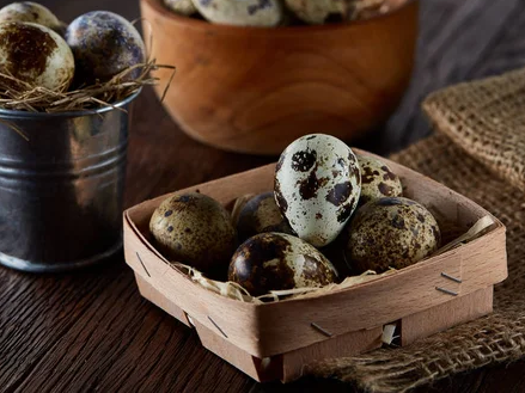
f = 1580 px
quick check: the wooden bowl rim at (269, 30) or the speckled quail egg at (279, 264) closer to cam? The speckled quail egg
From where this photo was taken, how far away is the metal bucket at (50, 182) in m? 0.50 m
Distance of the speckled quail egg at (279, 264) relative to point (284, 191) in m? 0.03 m
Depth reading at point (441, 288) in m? 0.46 m
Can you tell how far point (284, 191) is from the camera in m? 0.47 m
